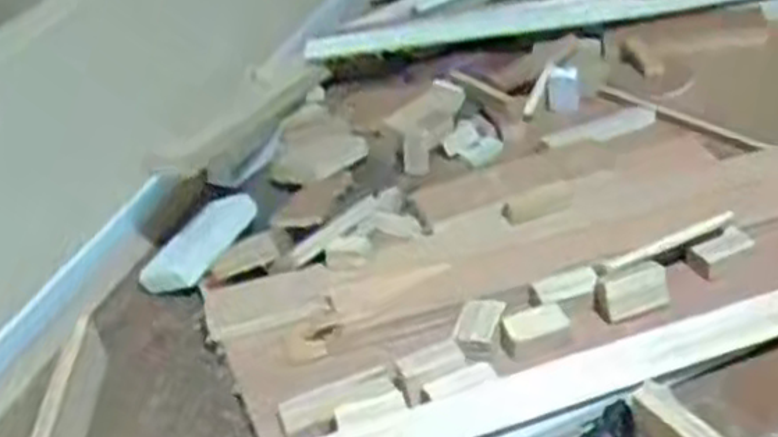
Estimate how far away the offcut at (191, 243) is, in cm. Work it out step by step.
Edge pixels: (150, 293), (249, 194)
Actual span ≈ 11.2 cm
Span in pixels = √((249 − 150)² + (293 − 194)²) = 140 px
Focal length ≈ 990 px
Depth = focal length × actual span ÷ span in pixels = 990 × 11.2 ÷ 140 = 79.2 cm
